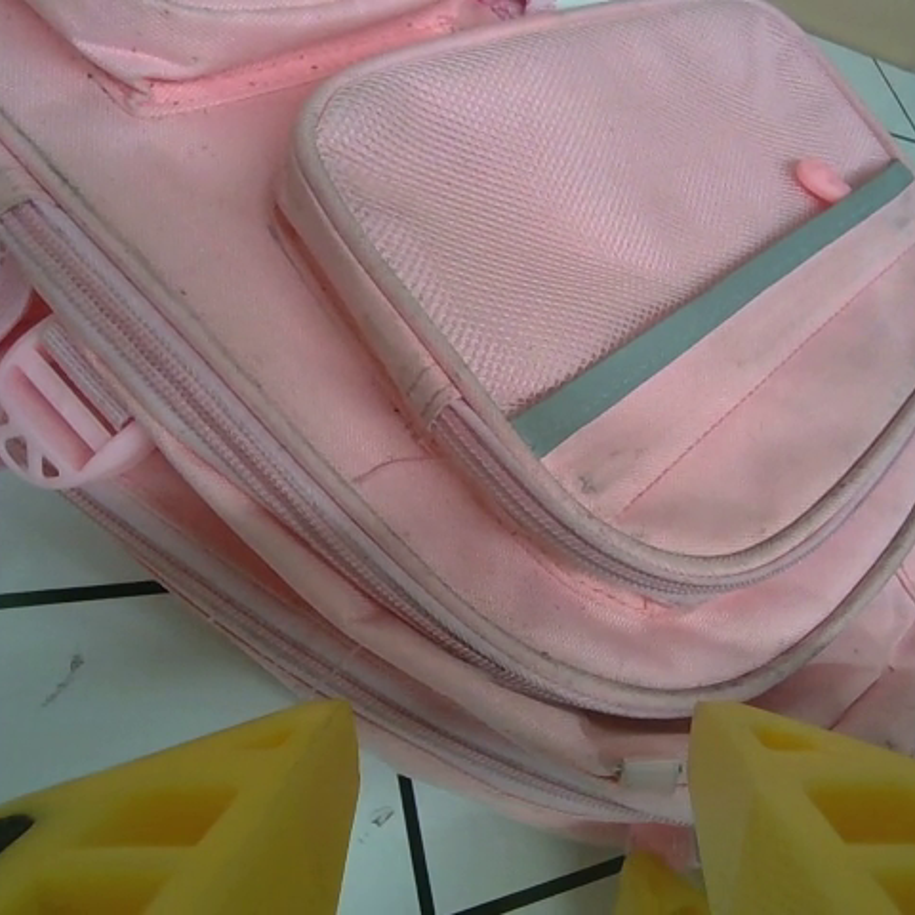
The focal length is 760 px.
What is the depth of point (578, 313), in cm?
16.7
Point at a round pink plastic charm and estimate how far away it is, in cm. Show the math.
Location: (824, 182)
Opposite edges: (802, 160), (841, 199)
Size in pixels = √((841 − 802)² + (199 − 160)²) = 55 px
True size ≈ 1.7 cm
Distance from the camera = focal length × true size ÷ size in pixels = 760 × 1.7 ÷ 55 = 23.5 cm
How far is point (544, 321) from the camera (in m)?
0.162
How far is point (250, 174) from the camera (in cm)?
14.6
